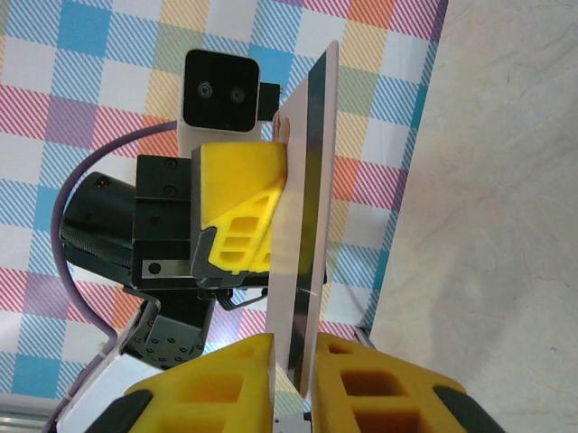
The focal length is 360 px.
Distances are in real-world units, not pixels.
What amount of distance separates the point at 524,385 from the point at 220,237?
340mm

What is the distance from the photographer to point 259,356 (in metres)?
0.077

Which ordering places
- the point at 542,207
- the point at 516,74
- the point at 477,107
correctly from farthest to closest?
1. the point at 477,107
2. the point at 516,74
3. the point at 542,207

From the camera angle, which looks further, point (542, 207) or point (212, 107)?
point (542, 207)

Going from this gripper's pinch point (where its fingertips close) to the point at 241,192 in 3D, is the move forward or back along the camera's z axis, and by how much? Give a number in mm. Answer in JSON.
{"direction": "forward", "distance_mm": 30}

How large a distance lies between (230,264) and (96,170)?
64.4 centimetres

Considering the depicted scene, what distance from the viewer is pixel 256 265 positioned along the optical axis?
6.19 inches

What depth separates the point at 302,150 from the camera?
0.332 feet

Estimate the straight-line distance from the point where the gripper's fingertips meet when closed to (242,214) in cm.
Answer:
5.2

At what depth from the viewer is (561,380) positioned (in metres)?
0.289

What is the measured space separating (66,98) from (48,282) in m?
0.371

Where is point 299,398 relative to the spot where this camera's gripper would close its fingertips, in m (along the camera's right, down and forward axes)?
(0.030, 0.358, 0.675)

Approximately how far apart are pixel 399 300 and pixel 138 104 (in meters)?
0.605

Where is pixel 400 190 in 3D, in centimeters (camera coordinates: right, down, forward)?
(24.2, -5.6, 74.1)

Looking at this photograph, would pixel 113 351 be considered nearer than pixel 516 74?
Yes

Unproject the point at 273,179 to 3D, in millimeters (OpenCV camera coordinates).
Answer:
(-4, -13, 119)

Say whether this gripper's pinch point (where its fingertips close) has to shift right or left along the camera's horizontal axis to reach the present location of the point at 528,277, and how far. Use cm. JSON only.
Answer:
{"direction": "right", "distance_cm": 23.4}

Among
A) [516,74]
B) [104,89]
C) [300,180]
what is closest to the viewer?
[300,180]

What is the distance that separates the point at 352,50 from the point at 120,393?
687mm

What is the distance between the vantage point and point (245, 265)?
0.155 metres

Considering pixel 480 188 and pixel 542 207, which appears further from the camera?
pixel 480 188

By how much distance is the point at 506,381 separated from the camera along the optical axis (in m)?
0.343

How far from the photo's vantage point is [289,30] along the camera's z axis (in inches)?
27.17

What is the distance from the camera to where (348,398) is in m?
0.062

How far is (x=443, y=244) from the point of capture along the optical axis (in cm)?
49.6

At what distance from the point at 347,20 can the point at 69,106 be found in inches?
22.36

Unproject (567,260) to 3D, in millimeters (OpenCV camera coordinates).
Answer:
(243, 37, 302)
